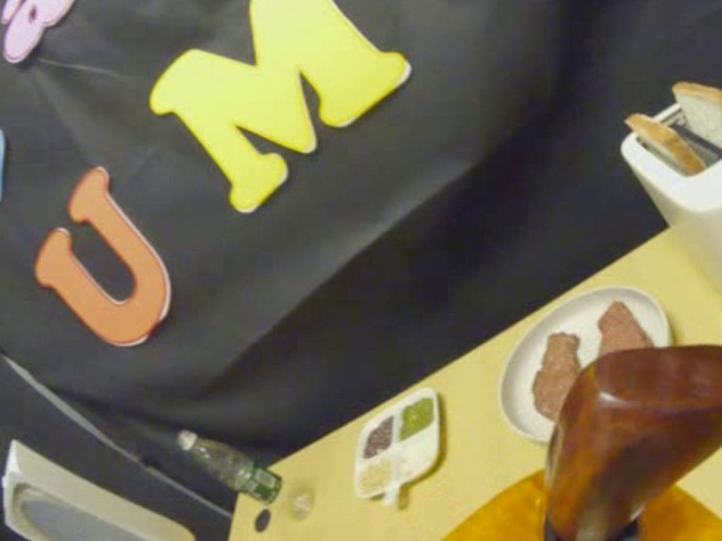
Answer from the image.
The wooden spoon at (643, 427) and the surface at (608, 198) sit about 68.8 cm from each other.
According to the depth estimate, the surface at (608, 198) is 65.4 cm from the camera.
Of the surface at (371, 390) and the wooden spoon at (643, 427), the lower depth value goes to the wooden spoon at (643, 427).
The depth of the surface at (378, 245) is 75.7 cm.
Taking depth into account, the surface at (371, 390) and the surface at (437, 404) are 27.9 cm apart.
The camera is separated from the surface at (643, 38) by 53.9 cm.
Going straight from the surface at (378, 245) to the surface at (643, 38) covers 51.3 cm.
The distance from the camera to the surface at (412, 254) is 75.3 cm.
